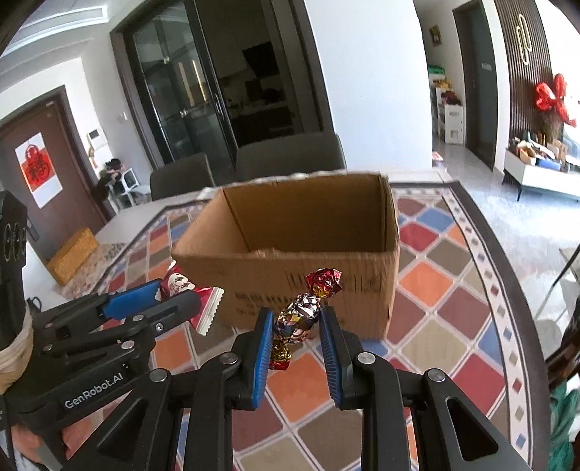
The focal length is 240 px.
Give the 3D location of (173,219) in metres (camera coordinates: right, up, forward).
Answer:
(-0.375, 0.057, 0.703)

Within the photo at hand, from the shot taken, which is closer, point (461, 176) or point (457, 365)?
point (457, 365)

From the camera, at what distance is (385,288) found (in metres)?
0.18

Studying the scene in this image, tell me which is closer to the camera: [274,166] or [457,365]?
[457,365]

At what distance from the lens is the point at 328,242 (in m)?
0.36

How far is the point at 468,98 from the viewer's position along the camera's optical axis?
2090 millimetres

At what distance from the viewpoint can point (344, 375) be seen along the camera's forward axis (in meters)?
0.07

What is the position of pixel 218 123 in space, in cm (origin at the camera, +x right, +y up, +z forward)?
(-53.1, 83.9, 156.6)

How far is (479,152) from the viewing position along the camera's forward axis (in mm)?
2251

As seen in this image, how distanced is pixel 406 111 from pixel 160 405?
1.48 m

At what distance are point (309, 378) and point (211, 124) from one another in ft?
5.89

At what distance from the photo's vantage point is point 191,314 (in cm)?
13.5

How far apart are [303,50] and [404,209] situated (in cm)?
123.5

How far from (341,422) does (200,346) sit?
8.80 inches

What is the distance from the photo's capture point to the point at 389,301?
197 mm

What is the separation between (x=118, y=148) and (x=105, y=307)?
236.5 cm

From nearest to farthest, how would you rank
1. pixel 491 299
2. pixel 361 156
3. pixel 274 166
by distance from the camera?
pixel 491 299, pixel 274 166, pixel 361 156

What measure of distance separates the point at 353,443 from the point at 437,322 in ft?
0.59

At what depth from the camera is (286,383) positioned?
0.24m

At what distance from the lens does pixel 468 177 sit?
188.3cm

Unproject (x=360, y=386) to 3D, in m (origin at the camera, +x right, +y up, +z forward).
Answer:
(0.023, -0.050, 0.065)

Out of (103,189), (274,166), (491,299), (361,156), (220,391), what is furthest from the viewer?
(103,189)

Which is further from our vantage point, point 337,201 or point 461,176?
point 461,176
